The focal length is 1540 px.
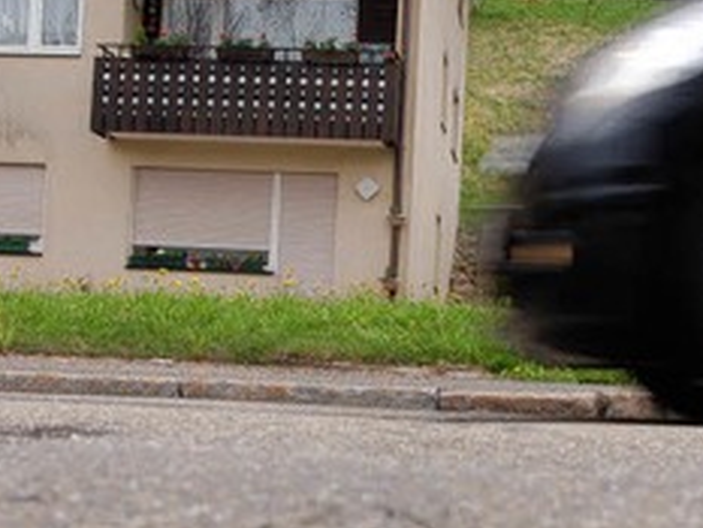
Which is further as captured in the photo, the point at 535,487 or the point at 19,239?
the point at 19,239

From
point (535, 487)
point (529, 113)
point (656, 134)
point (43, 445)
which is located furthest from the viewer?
point (529, 113)

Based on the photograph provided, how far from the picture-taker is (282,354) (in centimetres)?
1168

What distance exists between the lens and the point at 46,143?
20.7 meters

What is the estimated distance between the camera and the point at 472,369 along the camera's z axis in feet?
38.0

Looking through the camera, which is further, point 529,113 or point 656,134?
point 529,113

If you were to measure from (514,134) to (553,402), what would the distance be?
166 inches

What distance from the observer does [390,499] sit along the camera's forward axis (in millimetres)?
2306

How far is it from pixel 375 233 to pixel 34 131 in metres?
4.77

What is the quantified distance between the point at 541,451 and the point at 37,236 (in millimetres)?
17868

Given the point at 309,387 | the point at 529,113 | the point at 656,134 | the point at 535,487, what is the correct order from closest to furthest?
1. the point at 535,487
2. the point at 656,134
3. the point at 529,113
4. the point at 309,387

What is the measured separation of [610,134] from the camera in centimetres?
438

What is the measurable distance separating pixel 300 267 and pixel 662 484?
1790cm

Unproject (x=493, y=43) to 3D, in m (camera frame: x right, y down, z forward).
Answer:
(3.58, -5.55, 39.15)

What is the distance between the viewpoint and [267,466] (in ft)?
9.03

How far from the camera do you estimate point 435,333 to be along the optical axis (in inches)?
477

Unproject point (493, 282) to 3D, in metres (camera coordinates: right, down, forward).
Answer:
(0.47, 0.06, 5.05)

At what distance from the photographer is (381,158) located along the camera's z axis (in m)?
20.4

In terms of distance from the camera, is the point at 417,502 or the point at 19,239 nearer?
the point at 417,502

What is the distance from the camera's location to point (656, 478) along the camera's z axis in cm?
275

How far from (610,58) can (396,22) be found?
16.7 metres

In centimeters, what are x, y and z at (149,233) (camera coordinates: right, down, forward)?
(-271, -40, 2073)

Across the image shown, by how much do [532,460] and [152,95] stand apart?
56.6 ft
